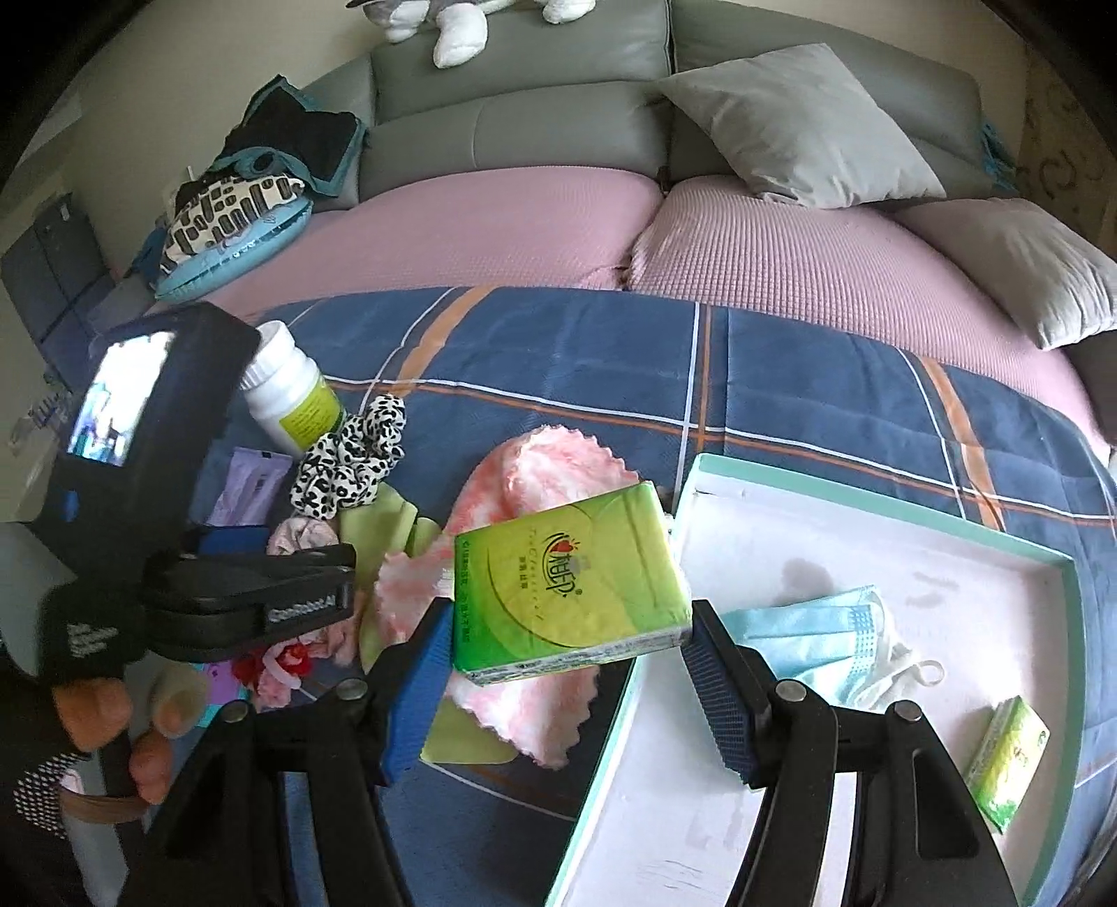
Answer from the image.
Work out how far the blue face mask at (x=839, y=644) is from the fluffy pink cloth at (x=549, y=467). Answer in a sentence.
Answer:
Measured in 3D, the distance from the blue face mask at (x=839, y=644) to the fluffy pink cloth at (x=549, y=467) is 15.6 centimetres.
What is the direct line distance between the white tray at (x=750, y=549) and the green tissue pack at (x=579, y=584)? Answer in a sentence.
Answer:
The distance separating the white tray at (x=750, y=549) and the green tissue pack at (x=579, y=584) is roughly 12.5 centimetres.
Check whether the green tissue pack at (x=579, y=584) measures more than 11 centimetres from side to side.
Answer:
no
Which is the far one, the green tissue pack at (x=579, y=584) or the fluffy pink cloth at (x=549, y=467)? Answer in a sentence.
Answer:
Looking at the green tissue pack at (x=579, y=584) and the fluffy pink cloth at (x=549, y=467), the one further back is the fluffy pink cloth.
